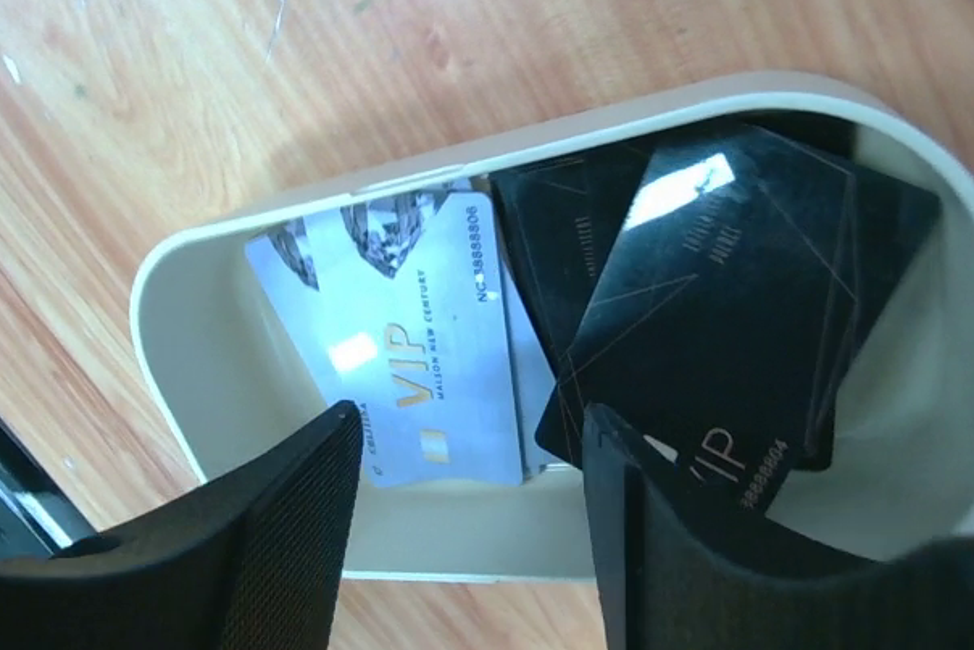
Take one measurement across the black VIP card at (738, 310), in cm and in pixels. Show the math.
True size ≈ 6.8 cm
Endpoints: (676, 450), (811, 148)
Size in pixels = sqrt((811 - 676)^2 + (450 - 148)^2) = 331 px
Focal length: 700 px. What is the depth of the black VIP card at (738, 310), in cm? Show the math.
Distance from the camera = focal length * true size / size in pixels = 700 * 6.8 / 331 = 14.4 cm
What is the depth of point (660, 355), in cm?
15.2
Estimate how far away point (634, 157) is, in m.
0.148
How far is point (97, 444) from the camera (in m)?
0.281
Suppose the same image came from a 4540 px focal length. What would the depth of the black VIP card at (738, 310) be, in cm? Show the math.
Distance from the camera = focal length * true size / size in pixels = 4540 * 6.8 / 331 = 93.3 cm
